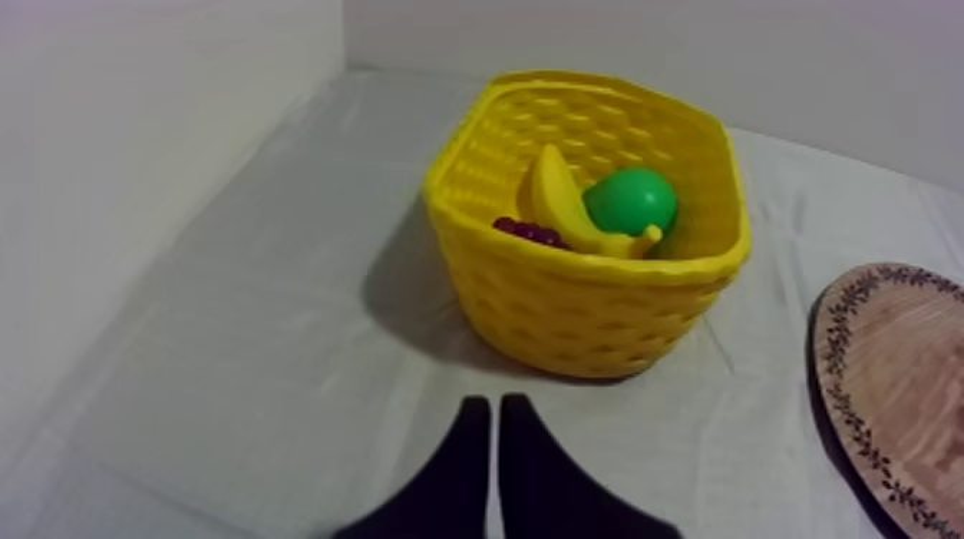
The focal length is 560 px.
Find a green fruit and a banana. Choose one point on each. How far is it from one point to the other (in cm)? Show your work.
Green fruit: at (630, 201), depth ≈ 41.2 cm
Banana: at (557, 197), depth ≈ 42.9 cm
Gap across the image ≈ 5.5 cm
Depth gap = 42.9 - 41.2 = 1.7 cm
Distance = √(gap across the image² + depth gap²) = √(5.5² + 1.7²) = 5.8 cm
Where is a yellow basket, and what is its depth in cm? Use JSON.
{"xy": [584, 314], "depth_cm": 30.1}
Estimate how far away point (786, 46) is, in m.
0.564
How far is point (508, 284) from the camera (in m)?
0.302
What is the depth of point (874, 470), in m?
0.281
